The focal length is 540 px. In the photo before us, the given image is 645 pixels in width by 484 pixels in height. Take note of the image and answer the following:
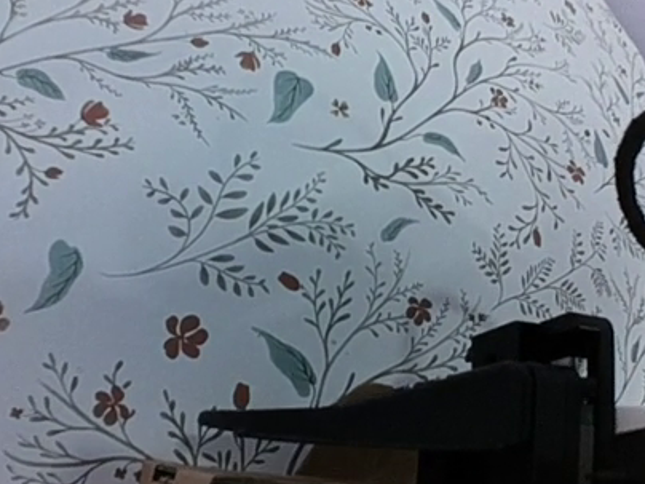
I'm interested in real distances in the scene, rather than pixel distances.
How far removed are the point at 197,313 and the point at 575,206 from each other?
0.825 ft

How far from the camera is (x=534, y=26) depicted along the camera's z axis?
0.39 m

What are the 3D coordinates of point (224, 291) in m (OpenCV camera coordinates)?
(-0.037, 0.018, 0.200)

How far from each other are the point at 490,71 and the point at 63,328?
0.29 m

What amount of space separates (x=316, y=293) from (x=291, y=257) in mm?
17

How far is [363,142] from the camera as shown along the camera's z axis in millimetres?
256

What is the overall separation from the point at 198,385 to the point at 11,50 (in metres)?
0.15

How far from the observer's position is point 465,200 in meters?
0.28

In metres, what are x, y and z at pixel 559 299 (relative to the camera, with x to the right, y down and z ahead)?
(0.133, 0.033, 0.286)

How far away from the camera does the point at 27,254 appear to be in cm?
17.0

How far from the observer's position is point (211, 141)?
21.8cm

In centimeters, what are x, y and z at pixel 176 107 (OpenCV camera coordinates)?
(-6.1, -5.5, 21.6)

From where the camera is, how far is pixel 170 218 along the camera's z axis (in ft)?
0.65

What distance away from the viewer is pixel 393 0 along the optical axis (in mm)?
308

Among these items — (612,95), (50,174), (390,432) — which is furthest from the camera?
(612,95)

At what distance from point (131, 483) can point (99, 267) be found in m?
0.07

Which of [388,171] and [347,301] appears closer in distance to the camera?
[347,301]

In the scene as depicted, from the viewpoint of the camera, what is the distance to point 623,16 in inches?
21.01

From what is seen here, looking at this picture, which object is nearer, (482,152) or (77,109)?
(77,109)

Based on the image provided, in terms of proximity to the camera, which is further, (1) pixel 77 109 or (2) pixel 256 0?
(2) pixel 256 0

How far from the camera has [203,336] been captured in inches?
7.49

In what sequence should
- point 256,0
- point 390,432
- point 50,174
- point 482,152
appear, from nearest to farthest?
point 390,432 < point 50,174 < point 256,0 < point 482,152

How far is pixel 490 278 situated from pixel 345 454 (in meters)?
0.13
